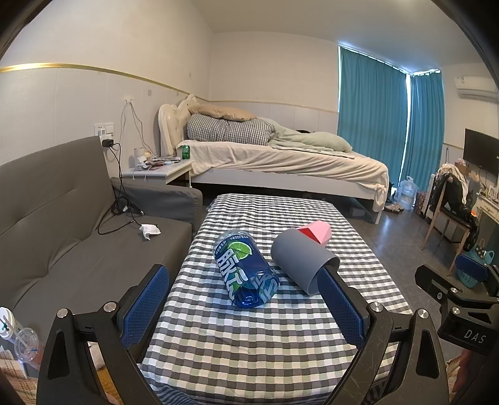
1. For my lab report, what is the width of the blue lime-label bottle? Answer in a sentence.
The blue lime-label bottle is roughly 6.0cm across.
